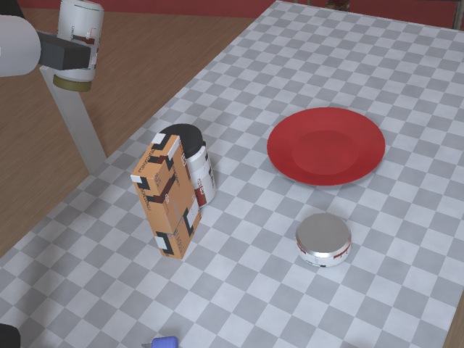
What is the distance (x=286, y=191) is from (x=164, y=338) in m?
0.333

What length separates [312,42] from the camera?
120.2 cm

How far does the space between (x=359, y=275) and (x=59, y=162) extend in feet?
6.367

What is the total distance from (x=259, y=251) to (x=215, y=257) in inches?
2.83

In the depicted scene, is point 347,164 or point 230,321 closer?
point 230,321

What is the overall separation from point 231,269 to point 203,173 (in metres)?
0.165

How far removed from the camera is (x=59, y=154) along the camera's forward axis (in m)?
2.420

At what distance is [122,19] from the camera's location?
3.338 m

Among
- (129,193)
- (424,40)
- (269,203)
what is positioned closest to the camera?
(269,203)

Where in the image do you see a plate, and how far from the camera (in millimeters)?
(325, 146), 933 millimeters

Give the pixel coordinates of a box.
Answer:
[167, 194]

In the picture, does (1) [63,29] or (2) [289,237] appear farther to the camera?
(2) [289,237]

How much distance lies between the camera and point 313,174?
2.906ft

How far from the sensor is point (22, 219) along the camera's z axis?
7.021 ft

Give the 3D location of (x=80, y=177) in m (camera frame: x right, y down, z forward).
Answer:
(-0.702, 0.018, 2.278)

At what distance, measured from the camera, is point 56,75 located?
0.730 m

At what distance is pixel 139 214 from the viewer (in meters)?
0.881

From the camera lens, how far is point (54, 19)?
3.482m

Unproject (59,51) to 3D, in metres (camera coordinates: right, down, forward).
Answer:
(-0.209, -0.149, 0.597)
